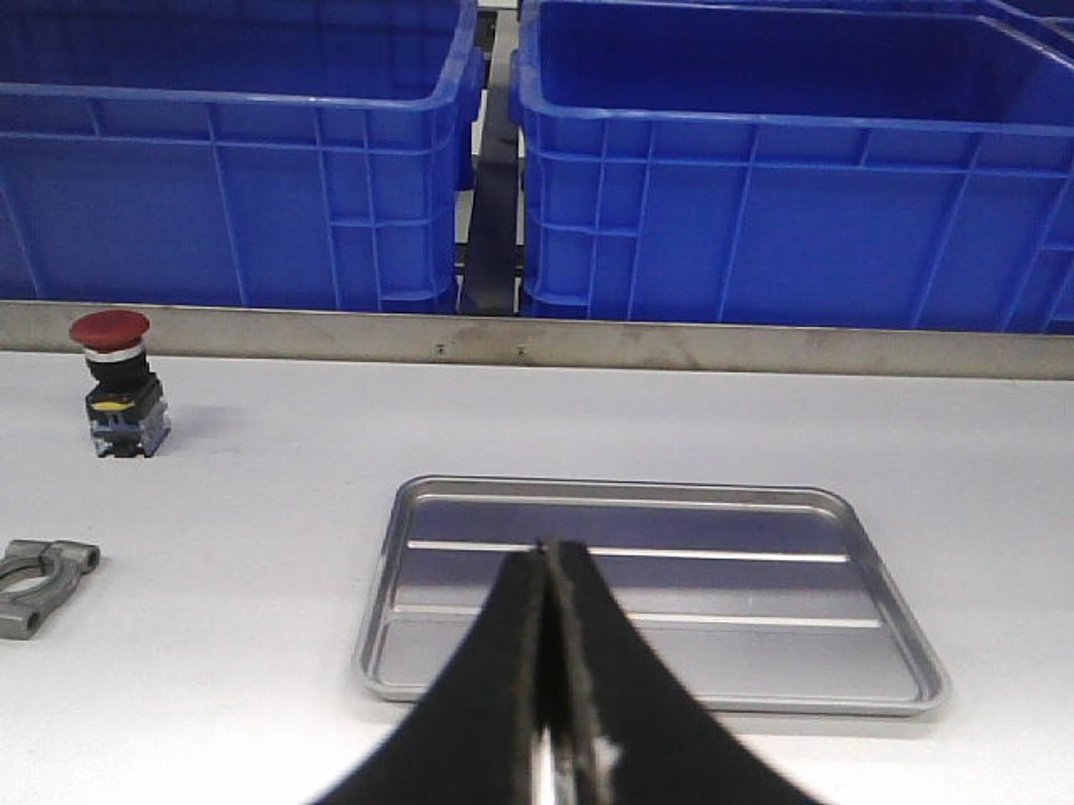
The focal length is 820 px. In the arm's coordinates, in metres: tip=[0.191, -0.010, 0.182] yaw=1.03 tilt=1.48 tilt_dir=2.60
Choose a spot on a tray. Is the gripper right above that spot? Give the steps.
Tray: at (646, 587)
Where the gripper would land: below the image
Offset right in the image ~ 0.048 m
Offset up in the image ~ 0.213 m
Image right, in the arm's axes = (cos(yaw), sin(yaw)) = (cos(1.03), sin(1.03)) = (0.515, 0.857)
Image up, in the arm's axes = (-sin(yaw), cos(yaw)) = (-0.857, 0.515)
Move = offset right * image right + offset up * image up = 0.048 * (0.515, 0.857) + 0.213 * (-0.857, 0.515) = (-0.158, 0.151) m
Goal = tip + move = (0.191, -0.010) + (-0.158, 0.151) = (0.033, 0.141) m
Distance to move = sqrt((-0.158)**2 + 0.151**2) = 0.219 m
Lined up (within 0.02 m)? 0.219 >= 0.02, so no
